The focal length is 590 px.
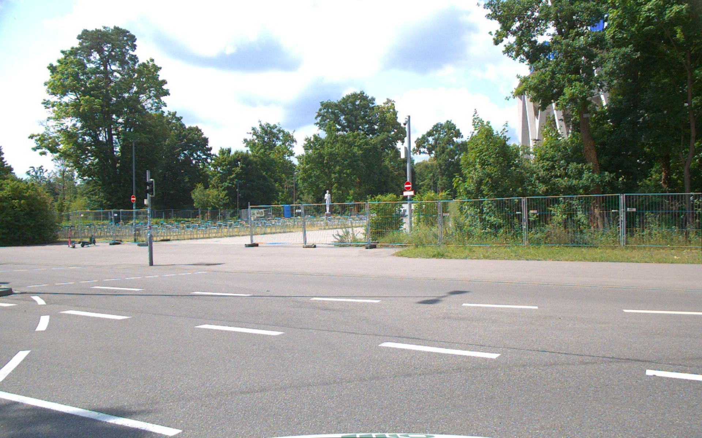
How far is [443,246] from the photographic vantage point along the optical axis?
2206 centimetres

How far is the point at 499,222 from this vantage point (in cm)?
2447

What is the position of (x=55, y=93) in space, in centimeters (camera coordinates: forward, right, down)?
(6126, -3127, -1208)

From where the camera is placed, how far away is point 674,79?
2614 cm

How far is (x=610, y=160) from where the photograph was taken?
26.3 metres

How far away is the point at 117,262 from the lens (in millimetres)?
24026

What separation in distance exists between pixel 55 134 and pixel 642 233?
195 ft

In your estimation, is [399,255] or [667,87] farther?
[667,87]

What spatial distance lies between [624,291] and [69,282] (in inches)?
538

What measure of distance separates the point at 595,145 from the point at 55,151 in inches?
2375

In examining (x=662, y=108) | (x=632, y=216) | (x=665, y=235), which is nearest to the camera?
(x=665, y=235)

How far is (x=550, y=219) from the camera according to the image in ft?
75.1

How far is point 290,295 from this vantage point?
40.6 feet

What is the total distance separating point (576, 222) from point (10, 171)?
117 feet

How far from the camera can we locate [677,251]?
19800 millimetres

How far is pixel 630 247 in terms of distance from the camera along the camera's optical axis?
2106cm

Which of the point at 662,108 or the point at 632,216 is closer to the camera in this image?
the point at 662,108

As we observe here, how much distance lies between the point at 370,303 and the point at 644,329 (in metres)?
4.68

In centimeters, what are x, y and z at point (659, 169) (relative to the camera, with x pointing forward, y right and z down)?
(3081, 1581, -229)

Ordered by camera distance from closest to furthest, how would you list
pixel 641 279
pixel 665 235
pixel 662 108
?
pixel 641 279 → pixel 665 235 → pixel 662 108

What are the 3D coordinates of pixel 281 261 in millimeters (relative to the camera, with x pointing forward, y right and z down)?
(21843, -2787, 1641)

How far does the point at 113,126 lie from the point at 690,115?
53.5m

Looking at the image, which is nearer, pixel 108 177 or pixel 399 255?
pixel 399 255
